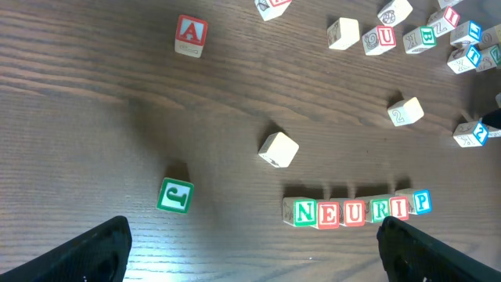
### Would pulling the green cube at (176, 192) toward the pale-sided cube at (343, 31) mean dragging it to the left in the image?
No

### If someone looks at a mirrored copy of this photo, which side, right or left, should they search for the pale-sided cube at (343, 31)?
Left

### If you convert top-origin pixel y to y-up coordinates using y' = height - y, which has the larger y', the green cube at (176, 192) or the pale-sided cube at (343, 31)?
The pale-sided cube

